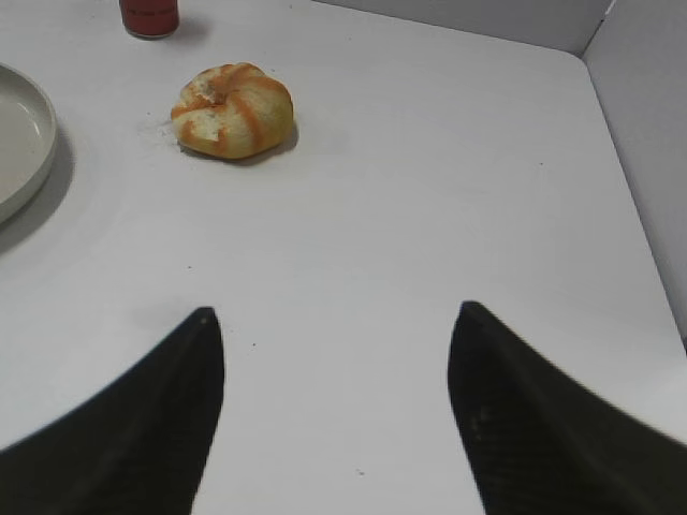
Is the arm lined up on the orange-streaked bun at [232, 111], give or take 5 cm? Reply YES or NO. NO
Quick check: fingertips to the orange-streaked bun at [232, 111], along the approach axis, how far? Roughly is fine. 0.33 m ahead.
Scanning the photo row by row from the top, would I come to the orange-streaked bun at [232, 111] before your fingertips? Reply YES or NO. YES.
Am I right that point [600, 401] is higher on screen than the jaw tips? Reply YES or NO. NO.
